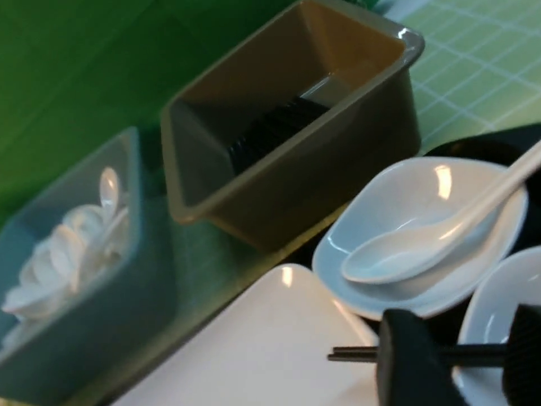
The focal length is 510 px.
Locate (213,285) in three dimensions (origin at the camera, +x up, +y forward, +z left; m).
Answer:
(-0.073, 0.452, 0.050)

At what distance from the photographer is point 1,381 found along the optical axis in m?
0.392

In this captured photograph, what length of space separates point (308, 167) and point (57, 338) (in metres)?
0.225

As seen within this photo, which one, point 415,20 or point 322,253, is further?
point 415,20

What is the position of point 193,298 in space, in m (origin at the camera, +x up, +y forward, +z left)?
(-0.086, 0.458, 0.069)

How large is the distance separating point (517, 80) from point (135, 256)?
33.1cm

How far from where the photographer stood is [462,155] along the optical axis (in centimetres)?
36.0

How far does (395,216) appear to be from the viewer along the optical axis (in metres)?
0.356

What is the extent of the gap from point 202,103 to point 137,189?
16.6 centimetres

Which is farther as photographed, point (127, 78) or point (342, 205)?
point (127, 78)

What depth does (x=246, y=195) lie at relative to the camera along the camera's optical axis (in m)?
0.364

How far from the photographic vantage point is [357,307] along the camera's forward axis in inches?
11.93

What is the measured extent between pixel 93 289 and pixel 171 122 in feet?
0.800

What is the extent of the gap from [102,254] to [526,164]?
0.372 meters

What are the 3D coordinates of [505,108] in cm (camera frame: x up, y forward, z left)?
(7.2, 39.3, -18.0)

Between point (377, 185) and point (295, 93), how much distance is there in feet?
0.952

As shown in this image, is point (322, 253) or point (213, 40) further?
point (213, 40)

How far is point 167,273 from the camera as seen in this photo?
1.554 feet

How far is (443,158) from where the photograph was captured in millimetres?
338

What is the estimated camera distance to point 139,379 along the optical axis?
411mm

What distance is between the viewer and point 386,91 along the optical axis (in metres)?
0.352
